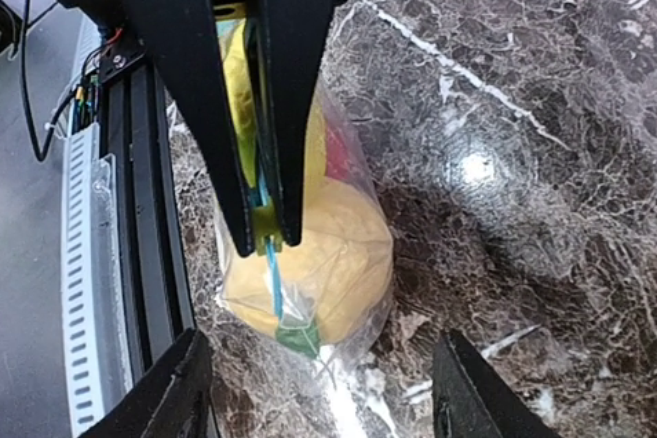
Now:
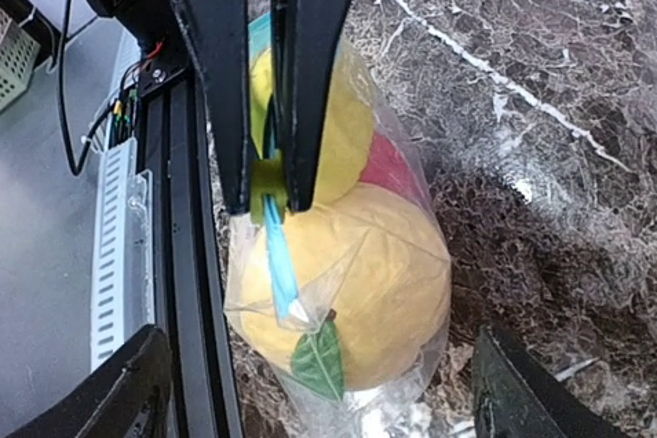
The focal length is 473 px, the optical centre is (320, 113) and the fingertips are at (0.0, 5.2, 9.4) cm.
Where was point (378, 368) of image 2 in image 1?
[342, 332]
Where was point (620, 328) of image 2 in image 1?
[560, 297]
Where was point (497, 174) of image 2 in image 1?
[443, 152]
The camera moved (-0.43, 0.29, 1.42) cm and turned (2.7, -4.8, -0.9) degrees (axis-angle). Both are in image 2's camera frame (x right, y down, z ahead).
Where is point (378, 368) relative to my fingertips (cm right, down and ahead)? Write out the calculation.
Same point in image 1: (342, 332)
Lens distortion: too large to triangulate
Depth ≈ 13.3 cm
Right of the camera ≈ 1.8 cm
Down from the camera ≈ 8.0 cm
Offset = (right, down, depth) - fingertips = (1.8, 8.0, 13.3) - (0.0, 5.2, 9.4) = (1.8, 2.8, 3.9) cm
Would closing now pinch that exact spot? no
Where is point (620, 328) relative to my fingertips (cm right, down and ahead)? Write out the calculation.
Same point in image 1: (560, 297)
Lens distortion: too large to triangulate
Depth ≈ 16.6 cm
Right of the camera ≈ 13.4 cm
Down from the camera ≈ 9.5 cm
Offset = (right, down, depth) - fingertips = (13.4, 9.5, 16.6) - (0.0, 5.2, 9.4) = (13.4, 4.3, 7.2) cm
Would closing now pinch that exact spot? no
